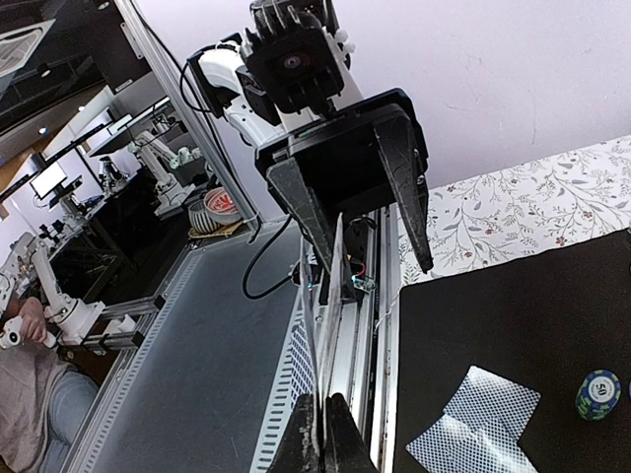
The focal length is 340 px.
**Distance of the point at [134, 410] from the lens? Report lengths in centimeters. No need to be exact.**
48 cm

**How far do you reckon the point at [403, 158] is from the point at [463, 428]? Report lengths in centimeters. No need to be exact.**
27 cm

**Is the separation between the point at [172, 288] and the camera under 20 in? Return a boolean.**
False

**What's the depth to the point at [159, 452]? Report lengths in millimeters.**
385 mm

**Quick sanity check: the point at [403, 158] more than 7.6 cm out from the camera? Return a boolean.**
True

